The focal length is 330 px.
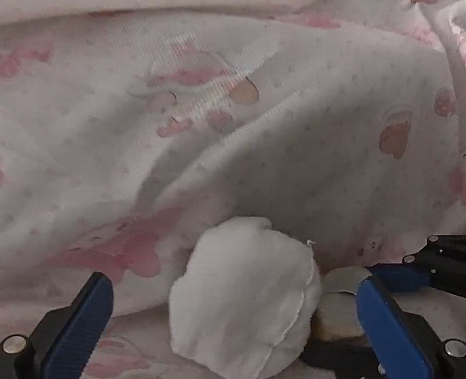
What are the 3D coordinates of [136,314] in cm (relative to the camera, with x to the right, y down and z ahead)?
(-4.7, 6.1, 14.7)

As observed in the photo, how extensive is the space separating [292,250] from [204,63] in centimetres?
9.5

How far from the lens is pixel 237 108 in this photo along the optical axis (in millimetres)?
139

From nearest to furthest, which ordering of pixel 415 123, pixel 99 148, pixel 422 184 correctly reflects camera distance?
1. pixel 99 148
2. pixel 415 123
3. pixel 422 184

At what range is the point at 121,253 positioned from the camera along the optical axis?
13.7cm

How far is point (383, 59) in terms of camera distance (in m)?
0.17

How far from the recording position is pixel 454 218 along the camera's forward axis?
0.22 meters

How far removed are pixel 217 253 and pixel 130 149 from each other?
55mm

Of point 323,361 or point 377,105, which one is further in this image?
point 377,105

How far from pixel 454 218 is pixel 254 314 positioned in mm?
192

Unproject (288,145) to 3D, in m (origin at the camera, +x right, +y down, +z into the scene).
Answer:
(0.025, -0.020, 0.146)

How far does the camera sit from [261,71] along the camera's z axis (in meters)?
0.15

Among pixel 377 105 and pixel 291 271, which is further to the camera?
pixel 377 105

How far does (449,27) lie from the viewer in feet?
0.67

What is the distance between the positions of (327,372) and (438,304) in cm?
9.6

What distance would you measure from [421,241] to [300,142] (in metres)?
0.15

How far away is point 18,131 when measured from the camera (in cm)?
12.0

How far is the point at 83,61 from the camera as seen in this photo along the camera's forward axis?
142mm

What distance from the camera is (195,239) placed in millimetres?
146

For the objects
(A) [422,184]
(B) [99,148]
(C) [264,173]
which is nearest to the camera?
(B) [99,148]

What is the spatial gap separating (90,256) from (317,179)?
11.4 centimetres

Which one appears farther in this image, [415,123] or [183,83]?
[415,123]

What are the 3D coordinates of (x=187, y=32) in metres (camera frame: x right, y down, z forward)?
(-0.023, -0.080, 0.155)
